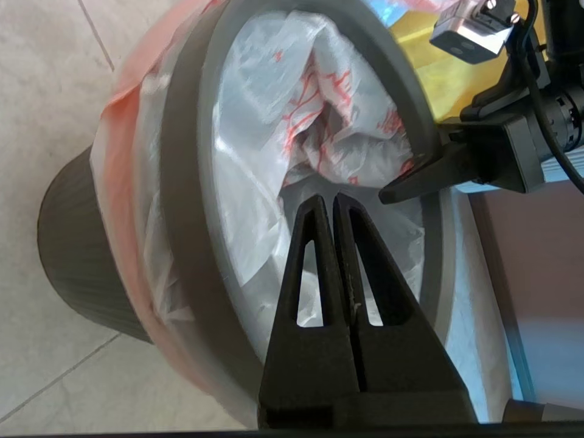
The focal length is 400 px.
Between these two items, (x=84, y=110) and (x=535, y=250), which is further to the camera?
(x=535, y=250)

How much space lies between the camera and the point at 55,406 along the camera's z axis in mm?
351

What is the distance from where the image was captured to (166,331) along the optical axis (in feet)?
0.545

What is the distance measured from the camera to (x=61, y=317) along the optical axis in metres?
0.364

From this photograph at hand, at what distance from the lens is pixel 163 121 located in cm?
15.2

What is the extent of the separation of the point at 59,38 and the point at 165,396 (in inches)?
14.94

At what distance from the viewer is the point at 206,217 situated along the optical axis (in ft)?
0.457

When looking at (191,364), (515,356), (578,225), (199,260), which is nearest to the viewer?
(199,260)

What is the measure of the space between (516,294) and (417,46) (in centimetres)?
81.9

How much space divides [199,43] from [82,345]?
1.060 ft

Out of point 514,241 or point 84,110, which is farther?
point 514,241

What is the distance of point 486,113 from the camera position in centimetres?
27.9

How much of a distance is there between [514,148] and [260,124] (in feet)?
0.560

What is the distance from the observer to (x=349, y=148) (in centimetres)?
30.5

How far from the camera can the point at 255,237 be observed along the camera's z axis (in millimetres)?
187

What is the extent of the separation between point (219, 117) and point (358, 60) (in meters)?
0.143

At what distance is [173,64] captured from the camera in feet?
0.561

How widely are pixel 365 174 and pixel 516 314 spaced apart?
1101 millimetres

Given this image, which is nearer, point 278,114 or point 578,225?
point 278,114

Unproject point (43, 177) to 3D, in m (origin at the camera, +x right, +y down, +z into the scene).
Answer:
(-0.230, -0.039, 0.368)

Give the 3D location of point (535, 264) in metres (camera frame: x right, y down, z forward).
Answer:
(0.670, 0.126, 1.082)

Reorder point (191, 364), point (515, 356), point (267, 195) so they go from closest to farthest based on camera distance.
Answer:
point (191, 364)
point (267, 195)
point (515, 356)

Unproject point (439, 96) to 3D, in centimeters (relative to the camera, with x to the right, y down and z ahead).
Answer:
(26.2, -21.9, 70.8)
